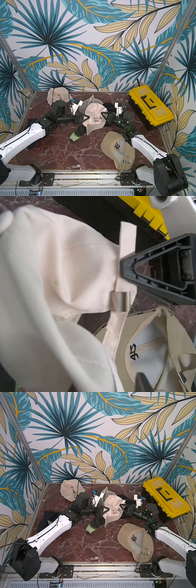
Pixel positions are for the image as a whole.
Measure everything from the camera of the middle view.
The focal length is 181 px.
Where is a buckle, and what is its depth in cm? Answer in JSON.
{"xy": [121, 305], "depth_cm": 15.3}
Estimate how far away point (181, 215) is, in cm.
20.8
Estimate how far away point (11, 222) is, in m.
0.102
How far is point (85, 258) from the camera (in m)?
0.146
